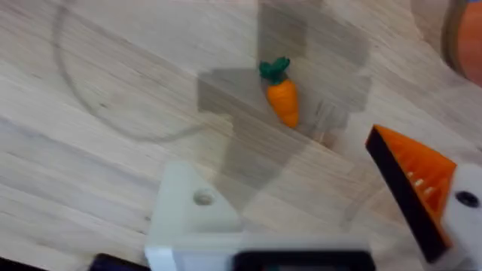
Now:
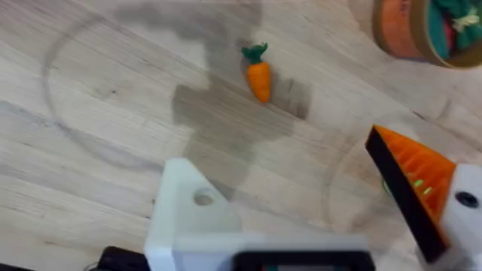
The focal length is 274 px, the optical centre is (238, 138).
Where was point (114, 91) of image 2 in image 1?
[103, 104]
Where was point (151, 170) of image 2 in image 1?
[146, 188]
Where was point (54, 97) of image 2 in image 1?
[37, 106]
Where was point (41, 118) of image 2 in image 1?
[25, 128]
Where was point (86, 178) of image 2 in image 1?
[77, 192]
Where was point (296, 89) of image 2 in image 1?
[325, 113]
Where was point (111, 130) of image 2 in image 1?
[102, 145]
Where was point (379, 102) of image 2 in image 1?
[433, 133]
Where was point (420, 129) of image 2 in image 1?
out of view
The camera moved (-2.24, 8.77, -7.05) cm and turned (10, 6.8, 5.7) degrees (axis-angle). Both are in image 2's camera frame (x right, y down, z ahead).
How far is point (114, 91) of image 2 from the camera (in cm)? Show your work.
In image 1: (103, 104)
Lens distortion: small
Corrected for the turn = (103, 104) rotated by (-10, -6.8, -5.7) degrees = (60, 167)
Disparity in y = 167 − 91 = 76 px
Pixels from centre = 167 − 138 = 29 px
Depth = (focal length × move down − pixels from centre × move ahead) / disparity = (274 × 8.77 − 29 × (-7.05)) / 76 = (2402.98 − (-204.45)) / 76 = 2607.43 / 76 = 34.3 cm
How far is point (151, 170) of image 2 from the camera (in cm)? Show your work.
In image 1: (146, 188)
Lens distortion: small
Corrected for the turn = (146, 188) rotated by (-10, -6.8, -5.7) degrees = (111, 255)
Disparity in y = 255 − 170 = 85 px
Pixels from centre = 255 − 138 = 117 px
Depth = (focal length × move down − pixels from centre × move ahead) / disparity = (274 × 8.77 − 117 × (-7.05)) / 85 = (2402.98 − (-824.85)) / 85 = 3227.83 / 85 = 38.0 cm
